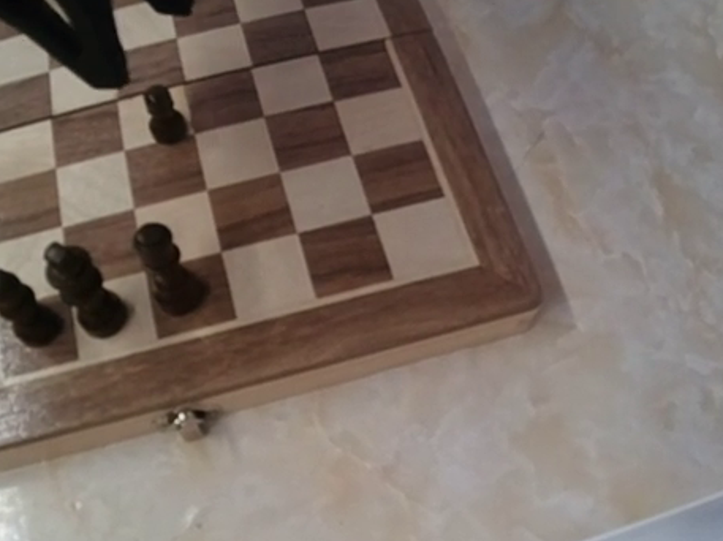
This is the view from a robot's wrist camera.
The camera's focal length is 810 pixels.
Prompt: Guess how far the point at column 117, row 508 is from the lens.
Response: 29.1 centimeters

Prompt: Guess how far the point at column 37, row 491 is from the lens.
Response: 29.4 centimeters

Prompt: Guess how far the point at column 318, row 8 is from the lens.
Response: 37.2 centimeters

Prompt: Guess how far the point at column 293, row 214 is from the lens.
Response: 32.0 centimeters

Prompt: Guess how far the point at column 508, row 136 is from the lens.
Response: 36.8 centimeters

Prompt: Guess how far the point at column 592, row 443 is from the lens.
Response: 30.2 centimeters

